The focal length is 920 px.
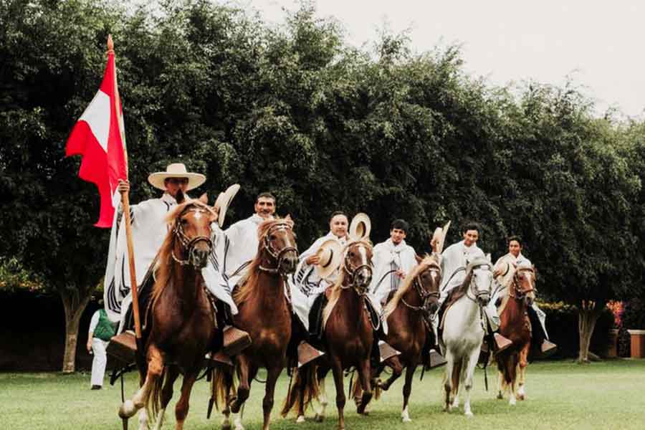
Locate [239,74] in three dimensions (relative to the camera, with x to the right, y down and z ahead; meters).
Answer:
(-2.44, -4.10, 27.02)

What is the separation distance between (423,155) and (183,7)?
28.7 ft

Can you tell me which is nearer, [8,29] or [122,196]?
[122,196]

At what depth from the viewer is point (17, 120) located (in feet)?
73.4

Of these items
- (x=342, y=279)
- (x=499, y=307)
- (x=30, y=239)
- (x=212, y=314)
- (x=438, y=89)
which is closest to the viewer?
(x=212, y=314)

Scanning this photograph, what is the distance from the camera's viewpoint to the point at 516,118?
33.0 m

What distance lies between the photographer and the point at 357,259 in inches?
491

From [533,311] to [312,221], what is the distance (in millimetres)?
9056

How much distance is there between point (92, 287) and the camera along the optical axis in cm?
2753

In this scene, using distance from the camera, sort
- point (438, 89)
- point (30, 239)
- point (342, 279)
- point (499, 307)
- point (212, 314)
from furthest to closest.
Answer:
point (438, 89) > point (30, 239) > point (499, 307) > point (342, 279) > point (212, 314)

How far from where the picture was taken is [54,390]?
68.3 ft

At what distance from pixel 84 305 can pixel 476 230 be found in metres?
14.7

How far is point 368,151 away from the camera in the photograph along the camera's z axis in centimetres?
2823

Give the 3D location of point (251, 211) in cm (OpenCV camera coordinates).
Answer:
(-207, -12, 2702)

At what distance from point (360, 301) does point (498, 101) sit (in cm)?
2143

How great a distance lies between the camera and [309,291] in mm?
13867

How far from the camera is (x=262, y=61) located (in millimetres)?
26750

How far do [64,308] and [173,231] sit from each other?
64.4 feet

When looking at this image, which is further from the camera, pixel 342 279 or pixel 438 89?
pixel 438 89

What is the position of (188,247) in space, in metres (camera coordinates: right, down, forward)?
(-1.40, 0.34, 9.61)

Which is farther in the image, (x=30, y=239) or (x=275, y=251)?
(x=30, y=239)

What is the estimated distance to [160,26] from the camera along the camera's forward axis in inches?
1004

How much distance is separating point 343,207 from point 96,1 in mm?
9193
